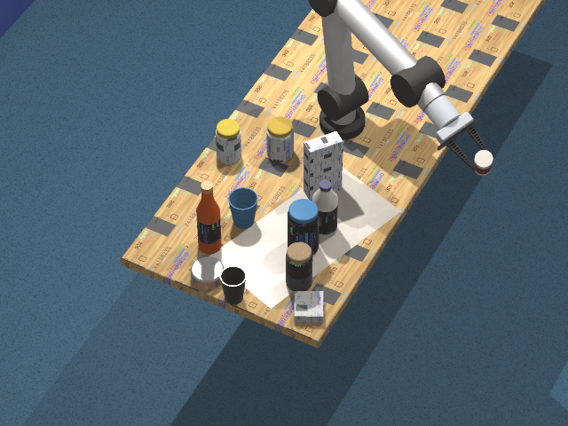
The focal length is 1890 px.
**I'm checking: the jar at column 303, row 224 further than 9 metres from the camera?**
No.

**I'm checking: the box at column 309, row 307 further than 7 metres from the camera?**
No.

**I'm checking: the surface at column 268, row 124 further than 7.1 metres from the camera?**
No.

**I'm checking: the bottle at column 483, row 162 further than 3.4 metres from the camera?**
Yes.

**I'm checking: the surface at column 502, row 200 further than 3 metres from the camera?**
Yes.

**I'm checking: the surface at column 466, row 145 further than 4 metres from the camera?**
Yes.

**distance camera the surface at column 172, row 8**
6.55 metres.

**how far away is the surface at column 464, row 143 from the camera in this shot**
6.13 metres.

